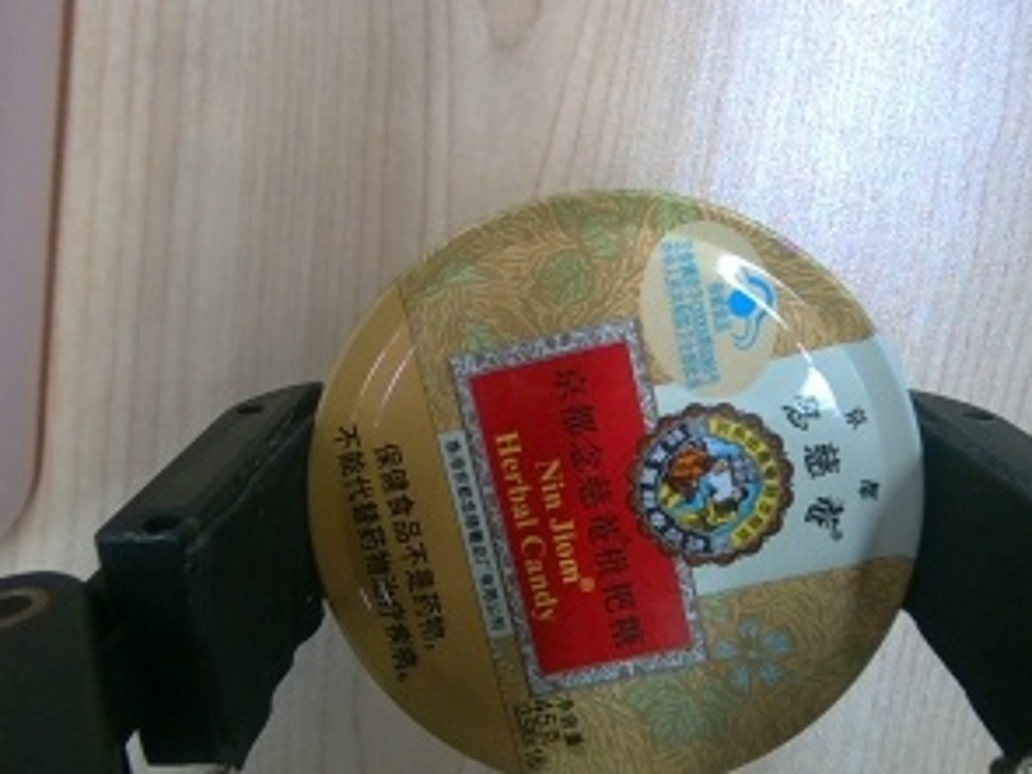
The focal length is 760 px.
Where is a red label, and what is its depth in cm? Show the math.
Position in the image: (561, 401)
Endpoints: (547, 357), (618, 661)
Span in pixels = sqrt((618 - 547)^2 + (661 - 357)^2) = 312 px
Real span ≈ 3.6 cm
Distance = focal length * real span / span in pixels = 760 * 3.6 / 312 = 8.8 cm
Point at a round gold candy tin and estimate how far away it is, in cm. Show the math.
Position in the image: (617, 467)
Endpoints: (313, 492), (921, 492)
Span in pixels = 921 - 313 = 608 px
Real span ≈ 6.9 cm
Distance = focal length * real span / span in pixels = 760 * 6.9 / 608 = 8.6 cm
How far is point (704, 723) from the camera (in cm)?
8.8
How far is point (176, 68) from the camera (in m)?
0.128
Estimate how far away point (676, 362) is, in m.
0.082
